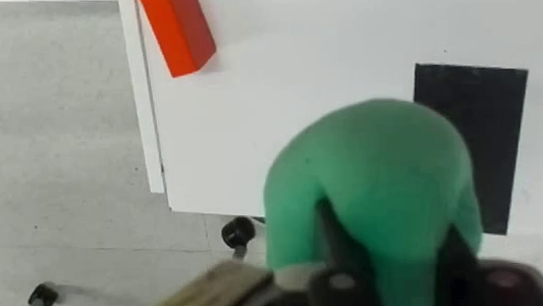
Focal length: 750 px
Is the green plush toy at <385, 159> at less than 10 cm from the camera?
No.

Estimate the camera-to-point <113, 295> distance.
153.1 cm.

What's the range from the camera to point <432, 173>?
15.3 cm.

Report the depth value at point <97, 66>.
130.7 cm.

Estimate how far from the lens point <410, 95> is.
34.7 cm.

